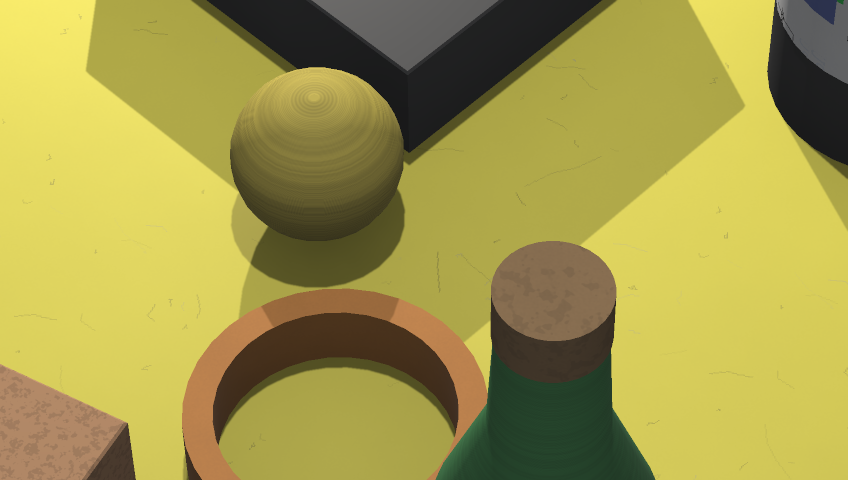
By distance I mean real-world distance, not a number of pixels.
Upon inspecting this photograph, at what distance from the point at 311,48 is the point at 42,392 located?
0.20 m

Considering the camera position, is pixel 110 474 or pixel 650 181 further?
pixel 650 181

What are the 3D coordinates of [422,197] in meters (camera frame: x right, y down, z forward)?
(-0.001, -0.014, 1.105)

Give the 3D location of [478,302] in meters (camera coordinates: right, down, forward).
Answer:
(0.018, 0.020, 1.078)

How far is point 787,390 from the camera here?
105.5 cm

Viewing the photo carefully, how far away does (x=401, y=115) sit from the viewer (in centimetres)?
110.4

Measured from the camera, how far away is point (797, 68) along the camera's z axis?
3.602 feet

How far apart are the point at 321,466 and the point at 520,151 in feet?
0.47

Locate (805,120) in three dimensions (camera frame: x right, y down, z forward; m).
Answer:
(0.128, -0.040, 1.110)

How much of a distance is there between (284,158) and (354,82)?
3.7 centimetres

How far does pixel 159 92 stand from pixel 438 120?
97mm

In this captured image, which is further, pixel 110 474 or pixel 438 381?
pixel 438 381

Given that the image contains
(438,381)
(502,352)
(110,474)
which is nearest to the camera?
(502,352)

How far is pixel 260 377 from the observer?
1.06m

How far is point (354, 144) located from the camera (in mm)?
1055

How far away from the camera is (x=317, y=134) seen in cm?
105.2

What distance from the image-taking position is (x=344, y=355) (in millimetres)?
1064

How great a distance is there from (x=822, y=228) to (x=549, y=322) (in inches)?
12.87

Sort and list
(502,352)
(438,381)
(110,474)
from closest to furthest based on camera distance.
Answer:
(502,352) < (110,474) < (438,381)

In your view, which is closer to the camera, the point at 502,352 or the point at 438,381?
the point at 502,352

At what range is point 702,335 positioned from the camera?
1069mm

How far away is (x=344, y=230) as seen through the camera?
1.07 metres

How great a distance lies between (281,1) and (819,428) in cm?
23.4
